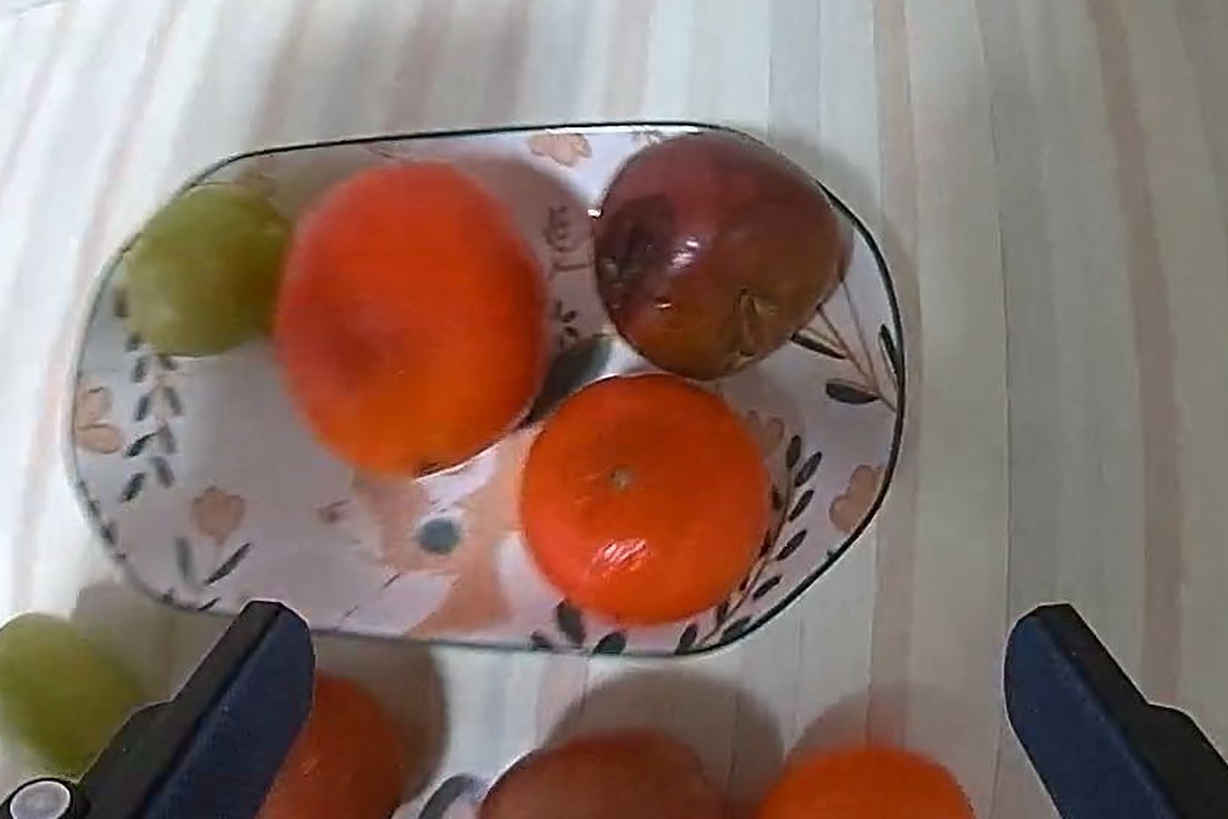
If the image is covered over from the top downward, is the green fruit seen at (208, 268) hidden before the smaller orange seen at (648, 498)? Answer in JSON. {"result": "yes"}
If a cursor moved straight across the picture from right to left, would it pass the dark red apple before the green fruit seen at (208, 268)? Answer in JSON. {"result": "yes"}
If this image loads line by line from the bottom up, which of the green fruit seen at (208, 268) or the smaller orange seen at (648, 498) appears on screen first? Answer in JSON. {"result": "the smaller orange"}
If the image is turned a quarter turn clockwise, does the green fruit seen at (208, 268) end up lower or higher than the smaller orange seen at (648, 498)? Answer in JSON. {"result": "higher"}
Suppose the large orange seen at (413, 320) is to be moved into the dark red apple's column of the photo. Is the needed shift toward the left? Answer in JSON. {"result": "no"}
